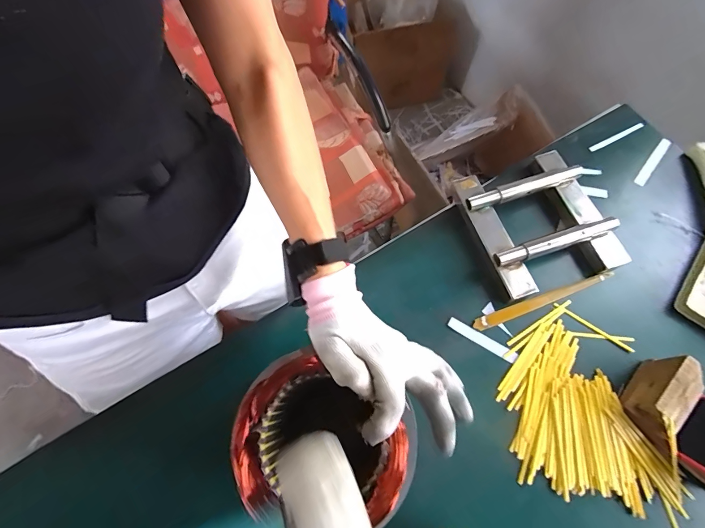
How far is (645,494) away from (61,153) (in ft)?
2.11

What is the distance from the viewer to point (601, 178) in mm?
550

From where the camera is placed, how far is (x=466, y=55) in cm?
133.2

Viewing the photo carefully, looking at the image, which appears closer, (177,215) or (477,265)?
(177,215)

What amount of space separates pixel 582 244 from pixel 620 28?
3.687ft

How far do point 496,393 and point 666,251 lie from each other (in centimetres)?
33.3

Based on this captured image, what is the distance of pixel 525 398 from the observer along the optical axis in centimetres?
44.2

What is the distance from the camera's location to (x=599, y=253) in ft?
1.59

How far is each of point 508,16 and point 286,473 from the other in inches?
60.67

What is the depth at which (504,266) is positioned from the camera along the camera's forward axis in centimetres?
48.5

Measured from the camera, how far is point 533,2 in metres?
1.19

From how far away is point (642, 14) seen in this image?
42.28 inches

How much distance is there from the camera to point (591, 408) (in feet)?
1.39

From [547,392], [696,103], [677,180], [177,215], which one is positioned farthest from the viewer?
[696,103]

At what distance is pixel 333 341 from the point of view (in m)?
0.28

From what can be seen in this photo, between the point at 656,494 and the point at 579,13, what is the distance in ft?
4.30

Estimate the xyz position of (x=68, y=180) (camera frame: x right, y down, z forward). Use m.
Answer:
(-0.200, -0.058, 0.247)

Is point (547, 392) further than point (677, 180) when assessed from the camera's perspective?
No

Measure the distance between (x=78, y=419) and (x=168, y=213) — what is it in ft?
3.87

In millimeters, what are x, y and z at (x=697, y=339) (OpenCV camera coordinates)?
(457, 100, 466)

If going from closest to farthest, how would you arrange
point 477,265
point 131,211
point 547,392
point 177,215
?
point 131,211 → point 177,215 → point 547,392 → point 477,265

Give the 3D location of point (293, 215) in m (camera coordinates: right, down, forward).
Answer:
(-0.054, -0.044, 0.320)
